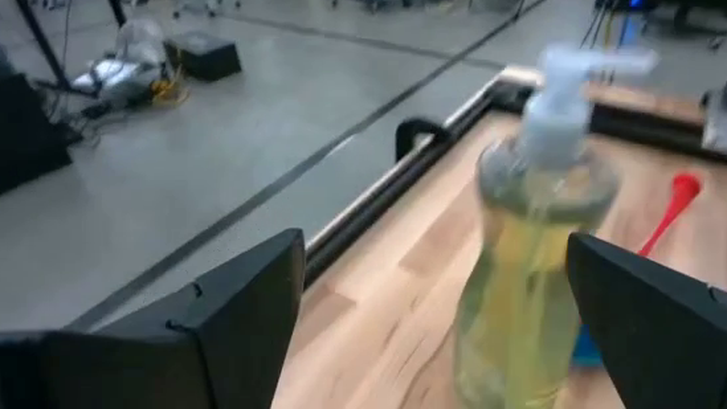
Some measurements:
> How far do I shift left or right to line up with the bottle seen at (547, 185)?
It comes to 5.1 centimeters to the right.
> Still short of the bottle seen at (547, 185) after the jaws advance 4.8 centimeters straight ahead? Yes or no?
yes
